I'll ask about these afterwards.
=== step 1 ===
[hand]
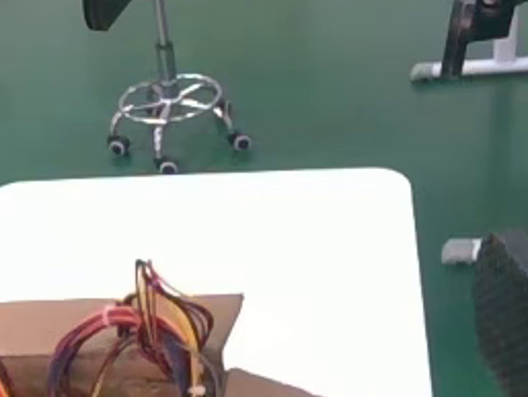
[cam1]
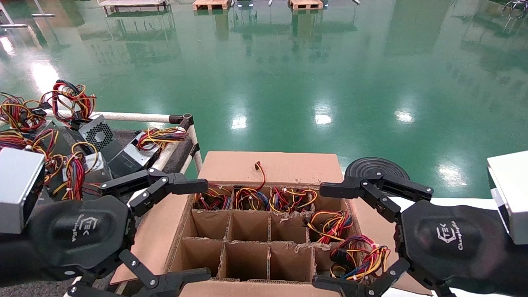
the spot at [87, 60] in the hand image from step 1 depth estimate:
3.3 m
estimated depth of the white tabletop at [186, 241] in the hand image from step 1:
1.1 m
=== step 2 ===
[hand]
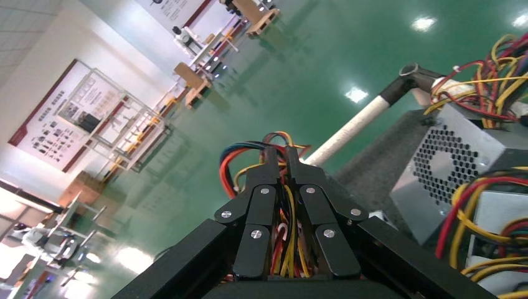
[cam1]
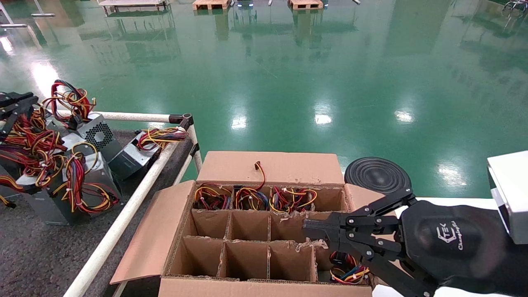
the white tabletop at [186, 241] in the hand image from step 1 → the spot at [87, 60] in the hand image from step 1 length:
2.3 m
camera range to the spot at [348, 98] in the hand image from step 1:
2.8 m
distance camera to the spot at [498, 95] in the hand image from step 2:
0.3 m
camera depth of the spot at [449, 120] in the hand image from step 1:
2.6 m
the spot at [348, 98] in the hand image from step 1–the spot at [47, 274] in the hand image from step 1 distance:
1.8 m
